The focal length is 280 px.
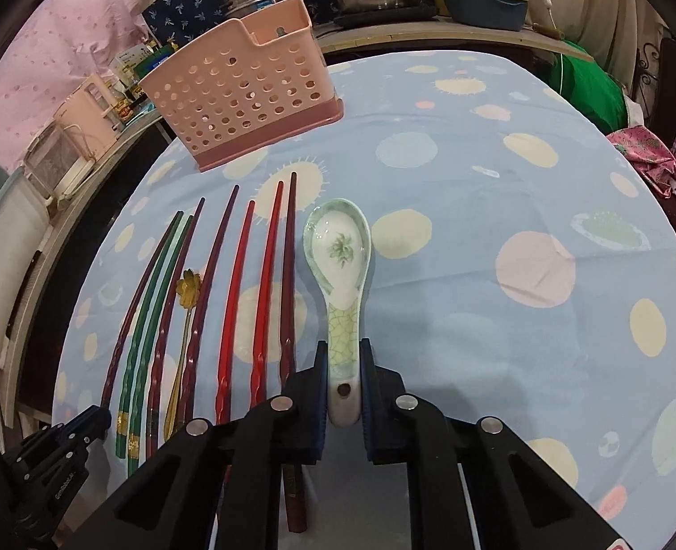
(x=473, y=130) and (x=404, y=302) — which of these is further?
(x=473, y=130)

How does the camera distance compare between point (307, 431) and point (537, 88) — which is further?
point (537, 88)

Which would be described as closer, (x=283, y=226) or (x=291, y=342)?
(x=291, y=342)

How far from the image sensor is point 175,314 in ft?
0.589

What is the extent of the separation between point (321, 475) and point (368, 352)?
0.062 m

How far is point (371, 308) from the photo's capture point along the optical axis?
0.136 meters

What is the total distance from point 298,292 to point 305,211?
0.206 feet

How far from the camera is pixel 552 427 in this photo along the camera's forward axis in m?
0.078

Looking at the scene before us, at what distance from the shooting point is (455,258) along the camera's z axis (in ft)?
0.442

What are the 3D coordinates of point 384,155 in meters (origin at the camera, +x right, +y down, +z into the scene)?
(0.035, -0.092, 0.196)

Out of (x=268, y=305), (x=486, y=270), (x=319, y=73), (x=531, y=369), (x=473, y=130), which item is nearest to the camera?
(x=531, y=369)

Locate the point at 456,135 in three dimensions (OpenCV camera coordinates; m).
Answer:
(0.094, -0.113, 0.188)

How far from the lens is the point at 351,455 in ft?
0.332

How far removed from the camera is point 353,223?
151mm

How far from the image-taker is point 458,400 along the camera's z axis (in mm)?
100

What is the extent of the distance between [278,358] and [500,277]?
0.121 metres

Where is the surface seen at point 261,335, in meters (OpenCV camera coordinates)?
(-0.042, 0.033, 0.145)

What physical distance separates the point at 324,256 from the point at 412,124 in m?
0.155

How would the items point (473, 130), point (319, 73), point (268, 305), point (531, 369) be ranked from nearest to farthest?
point (531, 369)
point (268, 305)
point (473, 130)
point (319, 73)

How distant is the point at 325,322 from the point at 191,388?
9.3cm

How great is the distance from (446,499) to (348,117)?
29.2cm

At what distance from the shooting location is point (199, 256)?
203 mm

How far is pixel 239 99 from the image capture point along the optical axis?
0.220 meters
